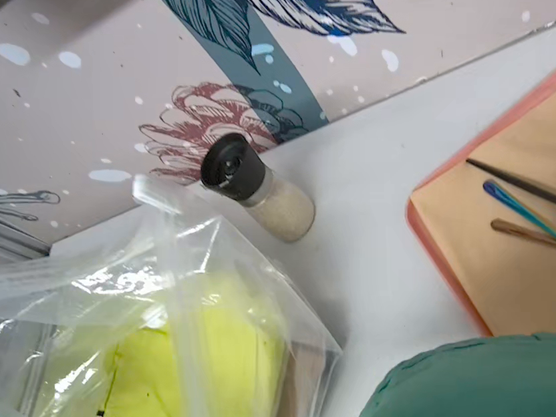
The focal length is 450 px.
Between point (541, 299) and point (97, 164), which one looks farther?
point (97, 164)

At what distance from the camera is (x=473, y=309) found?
1.259 feet

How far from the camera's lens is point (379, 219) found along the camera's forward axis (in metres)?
0.50

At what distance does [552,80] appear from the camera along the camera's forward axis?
437 mm

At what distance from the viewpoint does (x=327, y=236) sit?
1.758 ft

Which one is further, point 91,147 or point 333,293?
point 91,147

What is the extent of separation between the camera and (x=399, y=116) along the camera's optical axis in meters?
0.56

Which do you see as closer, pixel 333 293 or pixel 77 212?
pixel 333 293

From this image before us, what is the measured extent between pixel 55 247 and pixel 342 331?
65.4 centimetres

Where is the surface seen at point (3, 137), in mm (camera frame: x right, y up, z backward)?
(-382, 86, -765)

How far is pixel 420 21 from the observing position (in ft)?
1.79

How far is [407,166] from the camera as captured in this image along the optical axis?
51.2 centimetres

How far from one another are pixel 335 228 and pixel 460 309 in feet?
0.61

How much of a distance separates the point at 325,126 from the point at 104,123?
315 mm

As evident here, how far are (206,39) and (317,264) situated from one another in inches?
11.44

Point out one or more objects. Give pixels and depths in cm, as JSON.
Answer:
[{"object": "black cap", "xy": [233, 166], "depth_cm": 49.9}]

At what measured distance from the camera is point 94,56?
64.5 centimetres

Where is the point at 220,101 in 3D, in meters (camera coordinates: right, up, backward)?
(-0.070, 0.132, -0.674)
